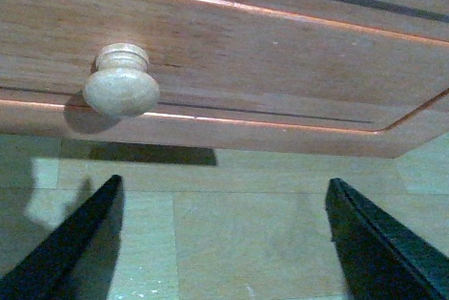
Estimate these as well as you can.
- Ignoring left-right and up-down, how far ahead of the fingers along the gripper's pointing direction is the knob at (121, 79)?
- Around 40mm.
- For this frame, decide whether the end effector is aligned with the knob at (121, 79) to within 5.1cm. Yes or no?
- Yes.
